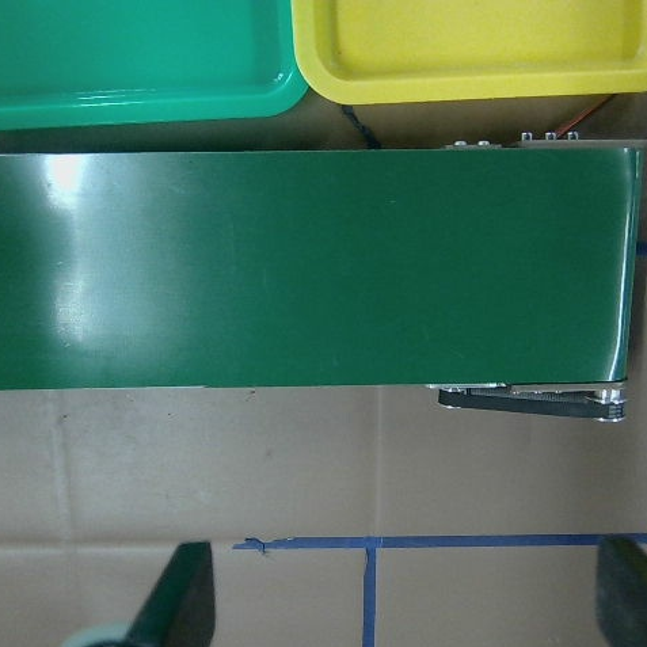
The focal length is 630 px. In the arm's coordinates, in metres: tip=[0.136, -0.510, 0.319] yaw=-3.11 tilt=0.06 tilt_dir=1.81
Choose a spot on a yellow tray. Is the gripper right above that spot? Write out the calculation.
Yellow tray: pixel (362, 50)
Going straight down, the gripper lands at: (370, 358)
Error right in the picture: about -0.001 m
Error up in the picture: about 0.203 m
Picture right, in the arm's axes = (cos(yaw), sin(yaw)) = (cos(-3.11), sin(-3.11)) = (-1.000, -0.032)
Picture up, in the arm's axes = (-sin(yaw), cos(yaw)) = (0.032, -1.000)
Move = error right * picture right + error up * picture up = -0.001 * (-1.000, -0.032) + 0.203 * (0.032, -1.000) = (0.007, -0.203) m
New position = tip + move = (0.136, -0.510) + (0.007, -0.203) = (0.143, -0.713) m
Length of the move = sqrt(0.007^2 + (-0.203)^2) = 0.203 m
Lined up (within 0.02 m)? 0.203 >= 0.02, so no
